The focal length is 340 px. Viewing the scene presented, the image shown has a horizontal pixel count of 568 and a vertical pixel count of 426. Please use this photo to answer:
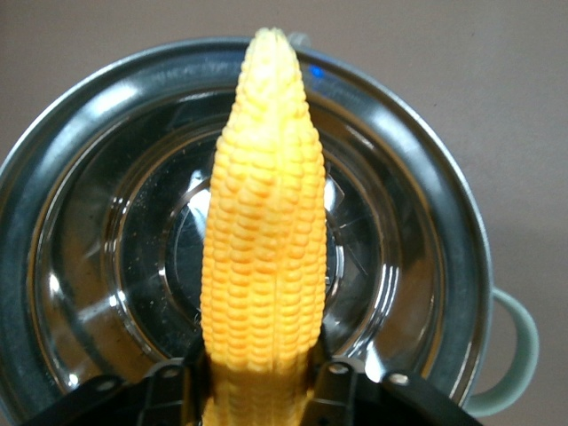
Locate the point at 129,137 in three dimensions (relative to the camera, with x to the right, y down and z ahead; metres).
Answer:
(-0.084, -0.041, 0.183)

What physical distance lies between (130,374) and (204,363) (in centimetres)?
11.5

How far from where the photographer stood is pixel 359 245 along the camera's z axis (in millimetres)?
267

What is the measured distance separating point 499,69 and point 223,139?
268 mm

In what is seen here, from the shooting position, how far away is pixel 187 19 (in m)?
0.270

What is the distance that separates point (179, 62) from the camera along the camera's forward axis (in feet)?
0.513

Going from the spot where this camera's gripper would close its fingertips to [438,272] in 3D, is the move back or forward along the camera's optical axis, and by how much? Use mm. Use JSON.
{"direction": "forward", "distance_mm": 31}

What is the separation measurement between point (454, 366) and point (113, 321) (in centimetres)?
20.5

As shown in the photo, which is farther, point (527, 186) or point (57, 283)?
point (527, 186)

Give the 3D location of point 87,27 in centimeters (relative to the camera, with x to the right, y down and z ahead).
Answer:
(-15.8, -14.8, 27.0)

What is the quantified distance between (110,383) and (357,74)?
6.17 inches

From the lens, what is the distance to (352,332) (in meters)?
0.270

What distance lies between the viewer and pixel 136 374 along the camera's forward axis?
0.215 m

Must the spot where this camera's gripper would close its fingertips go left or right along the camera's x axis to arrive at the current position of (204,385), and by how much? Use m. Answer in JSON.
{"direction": "left", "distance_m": 0.020}

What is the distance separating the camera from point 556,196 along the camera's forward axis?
286 mm

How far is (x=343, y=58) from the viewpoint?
0.897 ft

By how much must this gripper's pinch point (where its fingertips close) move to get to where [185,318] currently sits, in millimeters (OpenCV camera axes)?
(-65, 18, 94)

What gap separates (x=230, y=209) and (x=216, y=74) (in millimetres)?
82

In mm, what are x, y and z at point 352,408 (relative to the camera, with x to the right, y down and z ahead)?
(18, 53, 93)

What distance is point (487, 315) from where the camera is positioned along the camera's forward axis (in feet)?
0.577

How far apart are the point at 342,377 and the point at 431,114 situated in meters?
0.237

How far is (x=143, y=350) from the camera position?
0.757ft

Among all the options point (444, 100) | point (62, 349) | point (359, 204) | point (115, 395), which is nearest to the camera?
point (115, 395)

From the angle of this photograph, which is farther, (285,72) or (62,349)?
(62,349)

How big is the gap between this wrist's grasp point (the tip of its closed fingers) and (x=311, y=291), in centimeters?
5.3

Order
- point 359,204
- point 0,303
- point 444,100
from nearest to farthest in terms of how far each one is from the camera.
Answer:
point 0,303 < point 359,204 < point 444,100

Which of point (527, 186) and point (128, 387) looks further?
point (527, 186)
